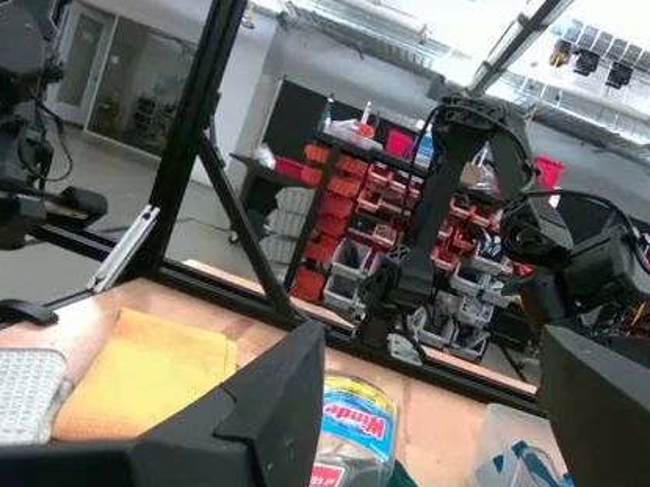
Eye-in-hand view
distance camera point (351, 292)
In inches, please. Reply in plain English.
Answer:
It's about 100.9in away.
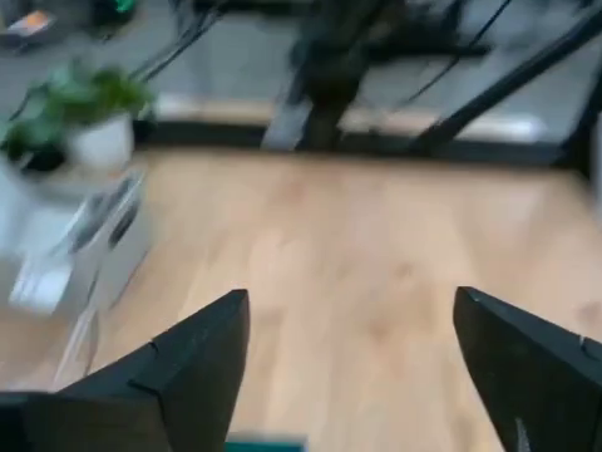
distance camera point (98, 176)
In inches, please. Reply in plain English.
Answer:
It's about 21.9in away.
